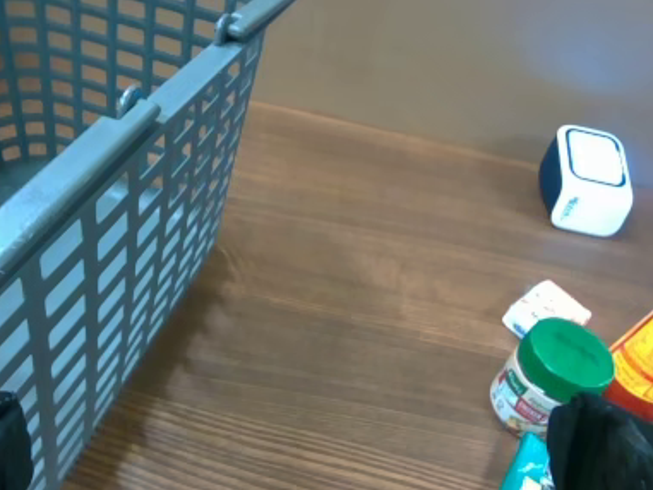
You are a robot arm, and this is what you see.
- depth at point x=410, y=52: 74.0 centimetres.
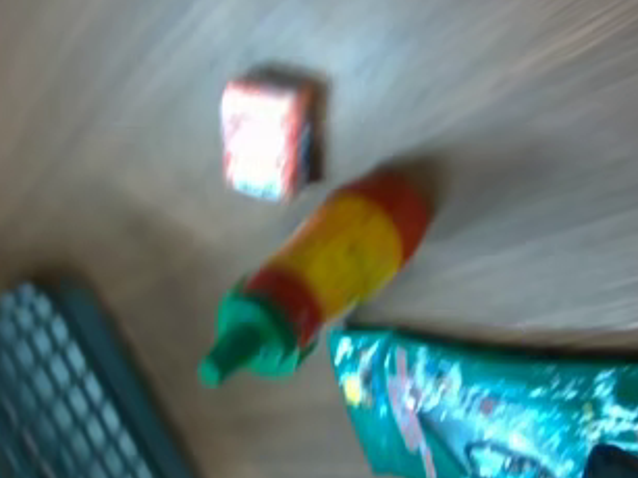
- depth at point x=219, y=30: 44.4 centimetres.
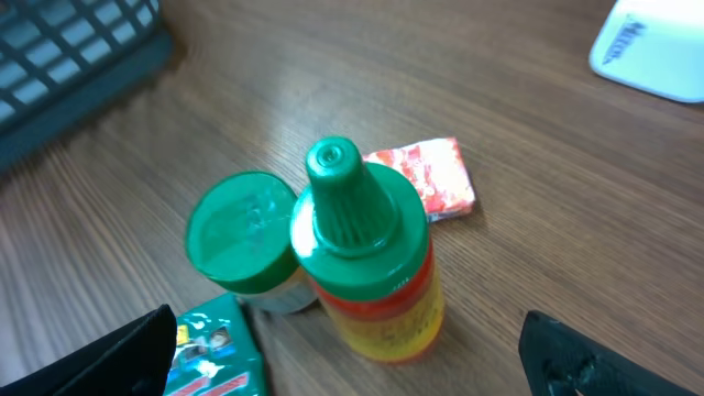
- depth at point x=650, y=141: 26.0 centimetres.
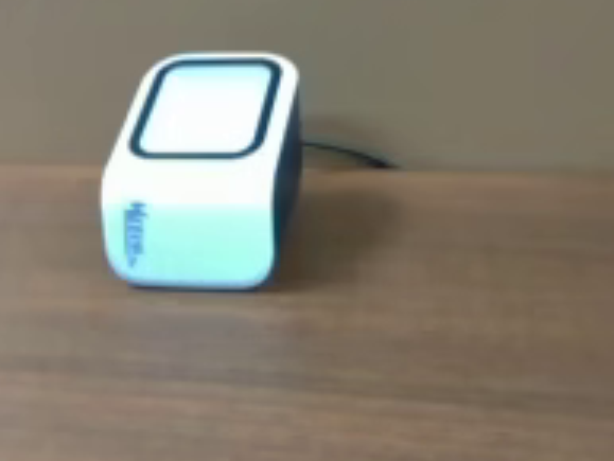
- depth at point x=116, y=84: 66.7 centimetres.
